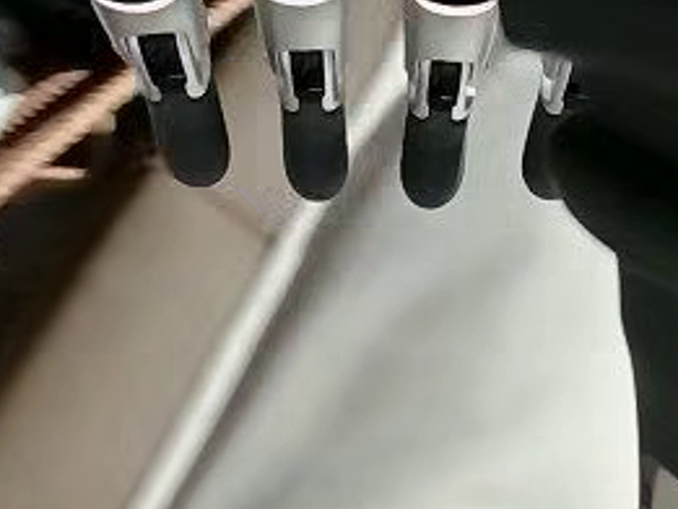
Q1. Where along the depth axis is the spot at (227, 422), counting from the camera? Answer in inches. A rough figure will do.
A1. ~18in

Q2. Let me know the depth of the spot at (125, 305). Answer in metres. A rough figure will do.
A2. ~0.46m

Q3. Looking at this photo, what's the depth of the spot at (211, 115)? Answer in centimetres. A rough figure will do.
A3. ~16cm

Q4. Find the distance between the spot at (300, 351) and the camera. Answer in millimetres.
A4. ~461mm

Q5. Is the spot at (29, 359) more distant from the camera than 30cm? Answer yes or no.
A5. yes

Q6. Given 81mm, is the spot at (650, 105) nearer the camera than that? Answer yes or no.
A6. yes

